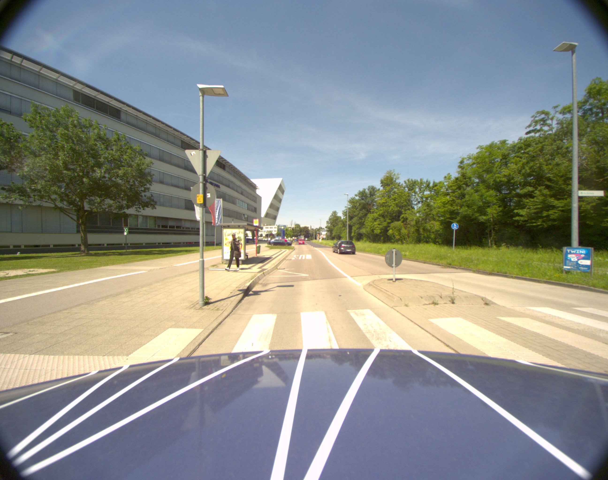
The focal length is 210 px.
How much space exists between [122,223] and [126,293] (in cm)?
2791

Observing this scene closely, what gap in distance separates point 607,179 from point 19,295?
26842 mm

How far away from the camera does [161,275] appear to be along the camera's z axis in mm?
9303

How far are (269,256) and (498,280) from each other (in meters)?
14.9

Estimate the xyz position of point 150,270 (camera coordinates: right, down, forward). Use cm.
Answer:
(-753, 138, 1035)

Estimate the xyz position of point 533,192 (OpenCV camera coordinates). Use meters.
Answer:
(18.52, -4.04, 17.33)

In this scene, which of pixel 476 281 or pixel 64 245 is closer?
pixel 476 281

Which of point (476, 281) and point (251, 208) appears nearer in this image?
point (476, 281)

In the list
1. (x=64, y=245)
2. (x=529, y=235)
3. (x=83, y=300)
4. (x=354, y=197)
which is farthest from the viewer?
(x=354, y=197)

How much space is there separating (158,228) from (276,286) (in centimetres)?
3124

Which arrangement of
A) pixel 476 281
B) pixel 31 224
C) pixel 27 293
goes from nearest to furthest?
pixel 27 293 → pixel 476 281 → pixel 31 224

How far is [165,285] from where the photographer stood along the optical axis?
7.29 meters

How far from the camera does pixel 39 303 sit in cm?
521

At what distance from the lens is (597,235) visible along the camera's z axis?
1597cm

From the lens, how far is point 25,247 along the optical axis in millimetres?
20481

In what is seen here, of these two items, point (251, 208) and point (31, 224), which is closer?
point (31, 224)

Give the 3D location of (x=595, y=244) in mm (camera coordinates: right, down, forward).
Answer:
(19861, 136, 14604)

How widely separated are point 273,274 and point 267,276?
576mm

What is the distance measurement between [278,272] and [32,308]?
8322 mm

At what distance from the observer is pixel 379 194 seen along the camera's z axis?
181ft

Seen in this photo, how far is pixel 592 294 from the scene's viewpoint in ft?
21.4

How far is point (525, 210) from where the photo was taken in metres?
16.8

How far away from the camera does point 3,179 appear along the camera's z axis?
19.0 metres
